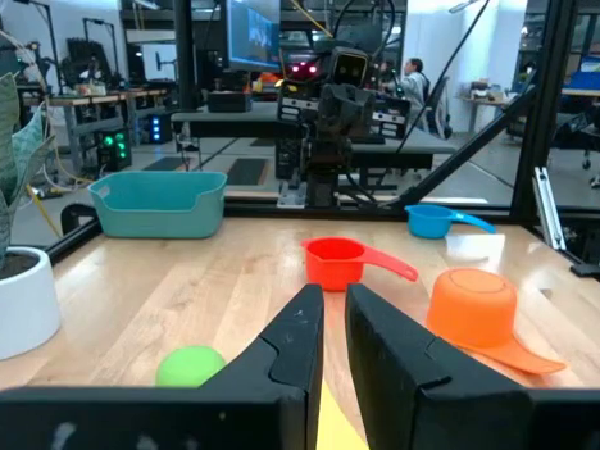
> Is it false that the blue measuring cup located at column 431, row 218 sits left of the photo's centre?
yes
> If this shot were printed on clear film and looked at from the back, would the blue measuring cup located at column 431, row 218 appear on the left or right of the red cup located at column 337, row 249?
left
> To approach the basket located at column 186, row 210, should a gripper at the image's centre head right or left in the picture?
left
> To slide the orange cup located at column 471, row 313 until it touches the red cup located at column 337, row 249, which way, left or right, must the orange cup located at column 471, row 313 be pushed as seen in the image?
left
